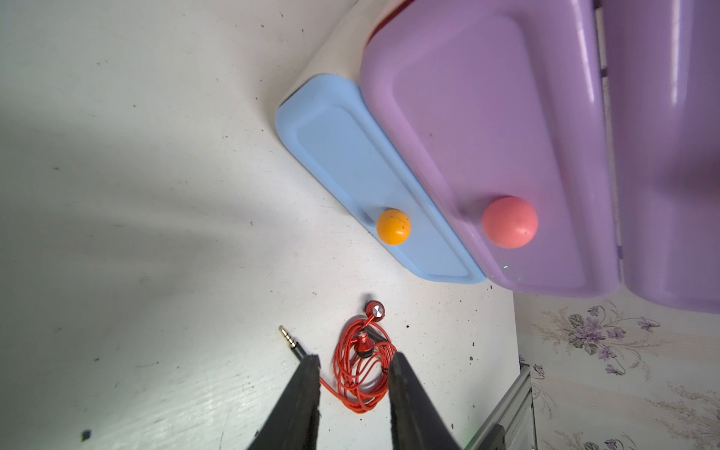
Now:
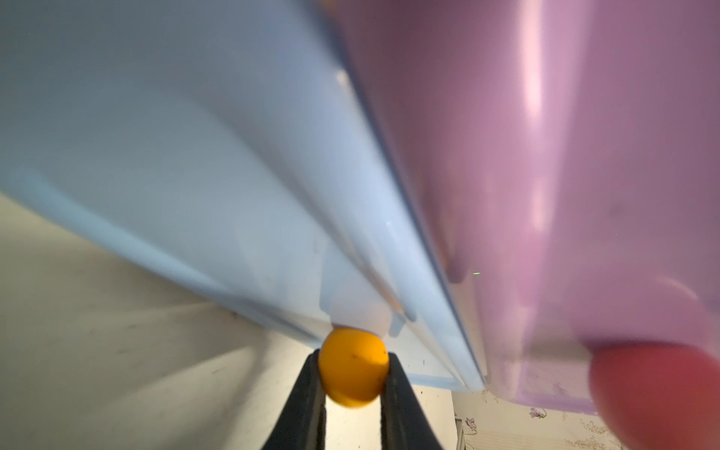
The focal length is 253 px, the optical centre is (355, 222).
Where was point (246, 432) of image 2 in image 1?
[358, 256]
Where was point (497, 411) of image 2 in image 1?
[569, 362]
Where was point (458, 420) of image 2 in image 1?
[525, 364]
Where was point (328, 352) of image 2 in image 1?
[393, 219]
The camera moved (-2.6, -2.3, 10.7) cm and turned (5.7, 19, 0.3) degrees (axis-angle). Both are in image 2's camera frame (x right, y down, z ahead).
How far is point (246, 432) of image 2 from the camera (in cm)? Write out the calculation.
Match in image 1: (358, 256)
Lens distortion: small, but non-square pixels can throw off triangulation
Estimated depth ≈ 9.1 cm
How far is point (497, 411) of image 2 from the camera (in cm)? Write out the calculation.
Match in image 1: (569, 362)
Lens distortion: small, but non-square pixels can throw off triangulation
Estimated depth ≈ 49.1 cm
